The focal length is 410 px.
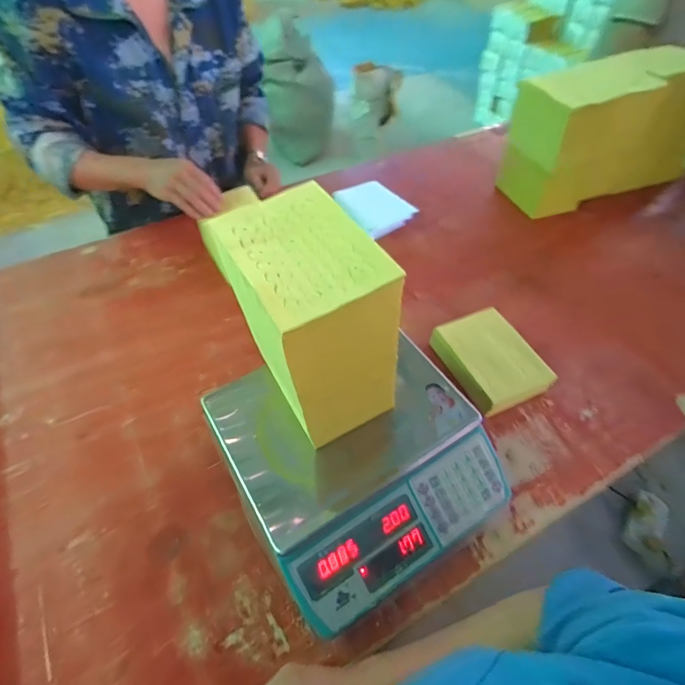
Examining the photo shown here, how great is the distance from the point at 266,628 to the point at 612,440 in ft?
1.793

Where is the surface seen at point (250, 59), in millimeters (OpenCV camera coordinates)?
(-212, -653, 950)

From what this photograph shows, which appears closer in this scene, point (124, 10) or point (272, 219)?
point (272, 219)

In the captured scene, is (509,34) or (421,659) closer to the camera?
(421,659)

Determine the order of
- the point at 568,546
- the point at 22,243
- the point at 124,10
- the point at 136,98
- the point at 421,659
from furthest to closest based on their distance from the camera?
the point at 22,243 → the point at 568,546 → the point at 136,98 → the point at 124,10 → the point at 421,659

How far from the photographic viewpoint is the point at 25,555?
1.680 ft

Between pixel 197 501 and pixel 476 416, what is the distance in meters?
0.386

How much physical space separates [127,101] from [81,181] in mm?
171

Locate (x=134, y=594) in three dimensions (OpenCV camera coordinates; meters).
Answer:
(-0.251, 0.304, 0.497)

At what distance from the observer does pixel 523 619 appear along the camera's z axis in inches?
16.42

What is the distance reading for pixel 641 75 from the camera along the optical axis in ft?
2.585

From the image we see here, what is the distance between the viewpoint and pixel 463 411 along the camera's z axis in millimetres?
529

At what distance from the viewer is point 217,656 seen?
460 millimetres

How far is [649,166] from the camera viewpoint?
908 millimetres

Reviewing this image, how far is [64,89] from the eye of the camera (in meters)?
0.728

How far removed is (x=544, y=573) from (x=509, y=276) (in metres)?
0.891

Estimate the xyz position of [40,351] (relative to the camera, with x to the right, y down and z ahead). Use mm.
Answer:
(-508, 16, 693)

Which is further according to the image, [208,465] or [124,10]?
[124,10]

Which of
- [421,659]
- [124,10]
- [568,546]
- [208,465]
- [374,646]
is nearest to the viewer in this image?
[421,659]

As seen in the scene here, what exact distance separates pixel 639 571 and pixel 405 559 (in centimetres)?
130.8

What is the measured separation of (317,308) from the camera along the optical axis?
0.331m

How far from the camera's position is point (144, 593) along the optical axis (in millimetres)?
497

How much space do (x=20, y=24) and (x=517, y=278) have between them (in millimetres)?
940
